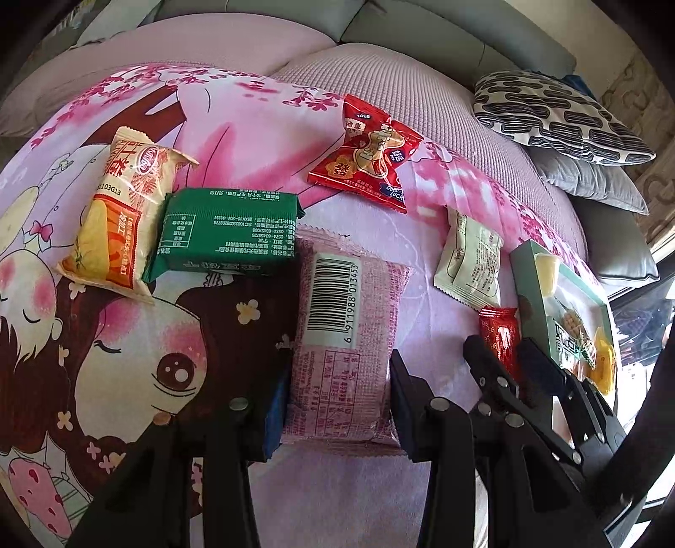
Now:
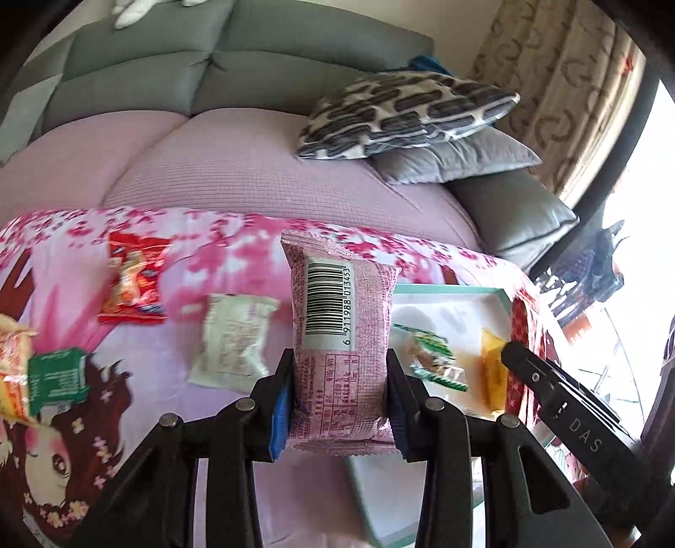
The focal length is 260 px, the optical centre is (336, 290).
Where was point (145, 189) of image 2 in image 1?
[332, 82]
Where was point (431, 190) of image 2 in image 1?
[564, 197]
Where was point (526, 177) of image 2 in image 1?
[632, 221]
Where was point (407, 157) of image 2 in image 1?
[559, 161]
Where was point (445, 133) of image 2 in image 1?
[594, 156]
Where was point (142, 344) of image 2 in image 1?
[377, 227]
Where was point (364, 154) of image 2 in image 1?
[528, 143]
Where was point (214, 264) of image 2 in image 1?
[440, 180]
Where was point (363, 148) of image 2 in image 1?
[530, 138]
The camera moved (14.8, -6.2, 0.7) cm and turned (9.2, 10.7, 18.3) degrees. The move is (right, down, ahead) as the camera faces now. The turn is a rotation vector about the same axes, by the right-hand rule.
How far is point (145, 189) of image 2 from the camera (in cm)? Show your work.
In image 1: (332, 82)
Lens distortion: too large to triangulate
Estimated depth ~ 28.9 cm
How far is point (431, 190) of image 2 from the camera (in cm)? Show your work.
In image 1: (564, 197)
Lens distortion: too large to triangulate
Estimated depth ~ 49.7 cm
